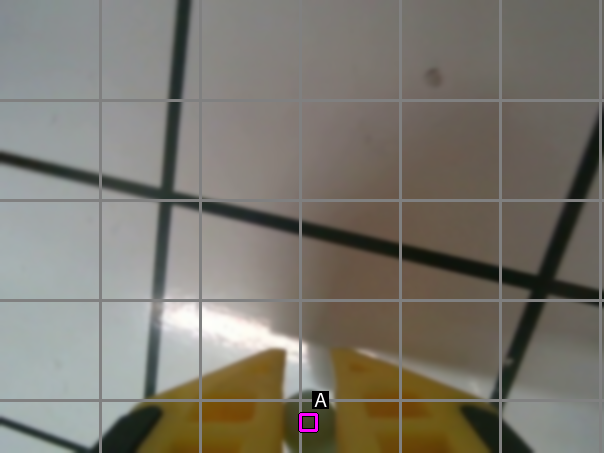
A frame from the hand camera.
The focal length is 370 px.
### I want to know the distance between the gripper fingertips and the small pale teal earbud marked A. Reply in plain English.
About 1.2 centimeters.

